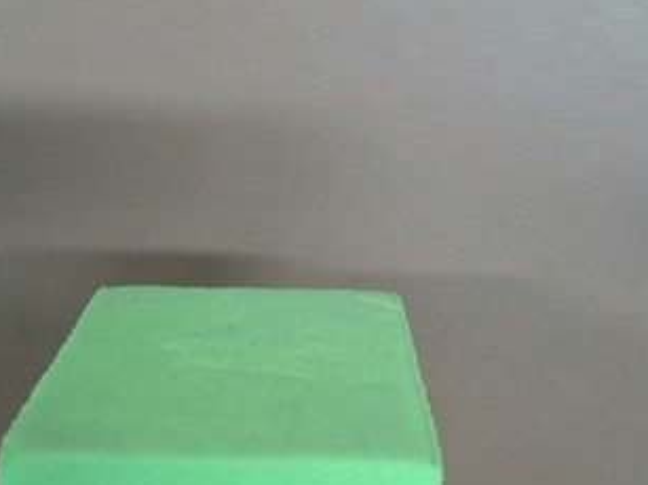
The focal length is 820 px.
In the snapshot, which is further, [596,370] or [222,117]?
[596,370]

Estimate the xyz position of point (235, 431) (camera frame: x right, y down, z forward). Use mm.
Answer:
(-12, 26, 113)

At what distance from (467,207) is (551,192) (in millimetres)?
24

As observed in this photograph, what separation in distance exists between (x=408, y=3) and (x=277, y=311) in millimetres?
104

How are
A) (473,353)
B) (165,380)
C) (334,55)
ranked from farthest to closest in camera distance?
(473,353)
(334,55)
(165,380)

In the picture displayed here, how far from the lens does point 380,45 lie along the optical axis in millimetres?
219

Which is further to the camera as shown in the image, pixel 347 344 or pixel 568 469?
pixel 568 469

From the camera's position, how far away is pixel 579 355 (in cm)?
24.1

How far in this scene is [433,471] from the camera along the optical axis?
108mm

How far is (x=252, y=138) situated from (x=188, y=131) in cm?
1.7

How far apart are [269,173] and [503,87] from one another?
0.068 metres

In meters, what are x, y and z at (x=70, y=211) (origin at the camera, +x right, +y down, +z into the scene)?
(-0.071, -0.009, 0.227)

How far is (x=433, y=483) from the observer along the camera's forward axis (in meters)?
0.108

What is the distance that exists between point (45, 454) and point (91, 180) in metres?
0.131

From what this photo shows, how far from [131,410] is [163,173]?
4.64 inches

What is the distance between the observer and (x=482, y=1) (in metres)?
0.216

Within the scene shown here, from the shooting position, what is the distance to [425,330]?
0.781ft

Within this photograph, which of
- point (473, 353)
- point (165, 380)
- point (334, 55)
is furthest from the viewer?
point (473, 353)

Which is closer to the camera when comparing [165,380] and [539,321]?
[165,380]

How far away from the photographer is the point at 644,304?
0.238m

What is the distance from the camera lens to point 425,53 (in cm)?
21.9

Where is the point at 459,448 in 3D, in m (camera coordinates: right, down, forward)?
(0.040, 0.062, 0.247)

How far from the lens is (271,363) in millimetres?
132
